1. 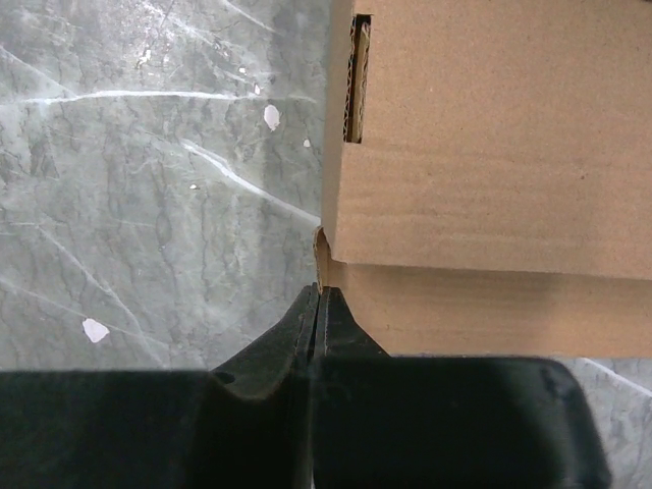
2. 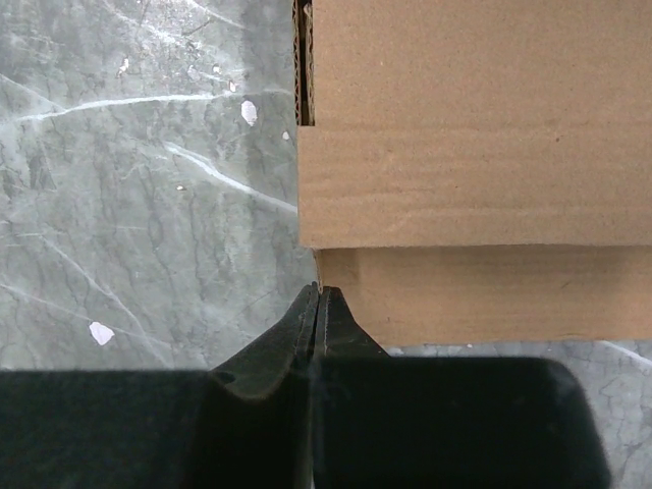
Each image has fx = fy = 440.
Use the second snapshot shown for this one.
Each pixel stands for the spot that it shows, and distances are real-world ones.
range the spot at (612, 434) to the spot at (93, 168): 0.236m
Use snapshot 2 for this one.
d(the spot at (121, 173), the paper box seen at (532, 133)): 0.140m
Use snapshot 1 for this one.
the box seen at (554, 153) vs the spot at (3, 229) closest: the box seen at (554, 153)
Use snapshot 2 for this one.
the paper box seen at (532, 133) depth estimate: 0.108m
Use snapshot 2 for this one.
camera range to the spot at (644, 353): 0.175m
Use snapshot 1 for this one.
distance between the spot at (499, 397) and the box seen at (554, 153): 0.100m
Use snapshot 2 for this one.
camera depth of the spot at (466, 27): 0.105m
